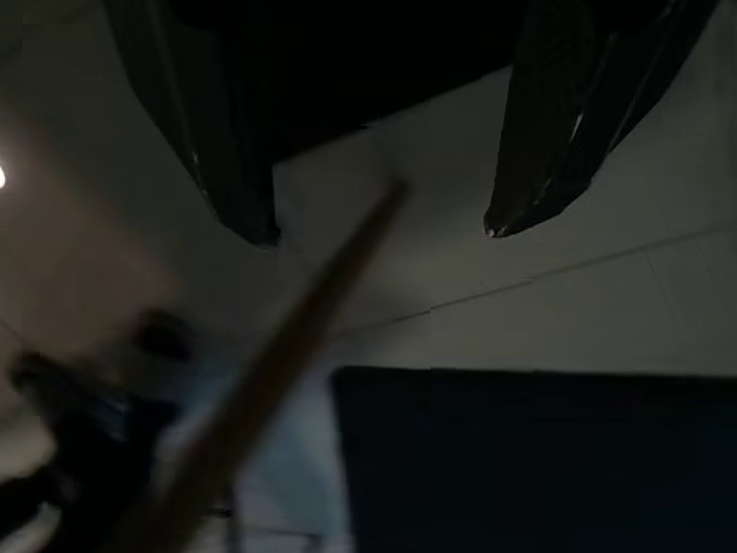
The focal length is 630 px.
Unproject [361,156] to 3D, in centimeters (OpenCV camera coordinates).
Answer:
(-1.1, -16.0, 86.2)

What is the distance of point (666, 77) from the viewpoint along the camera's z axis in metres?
0.074

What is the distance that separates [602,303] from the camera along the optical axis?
96.2cm

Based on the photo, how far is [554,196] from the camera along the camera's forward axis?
9.3 cm

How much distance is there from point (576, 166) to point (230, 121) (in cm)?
4.5

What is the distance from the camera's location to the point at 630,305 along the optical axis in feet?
3.145

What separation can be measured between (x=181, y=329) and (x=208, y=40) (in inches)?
42.98

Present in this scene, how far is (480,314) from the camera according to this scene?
1001 millimetres

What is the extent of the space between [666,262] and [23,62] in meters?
0.942

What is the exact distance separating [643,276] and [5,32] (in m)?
0.956

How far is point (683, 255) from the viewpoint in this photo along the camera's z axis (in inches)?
35.85

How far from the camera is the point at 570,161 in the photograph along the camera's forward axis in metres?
0.084

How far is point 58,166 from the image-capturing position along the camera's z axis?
92.2 cm

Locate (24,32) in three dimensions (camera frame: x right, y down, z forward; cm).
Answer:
(-47.0, -33.4, 85.2)

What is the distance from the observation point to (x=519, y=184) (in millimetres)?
98

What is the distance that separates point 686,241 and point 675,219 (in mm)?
39

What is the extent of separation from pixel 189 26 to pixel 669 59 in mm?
52

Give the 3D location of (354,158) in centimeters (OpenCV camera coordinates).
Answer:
(-1.9, -15.8, 86.5)
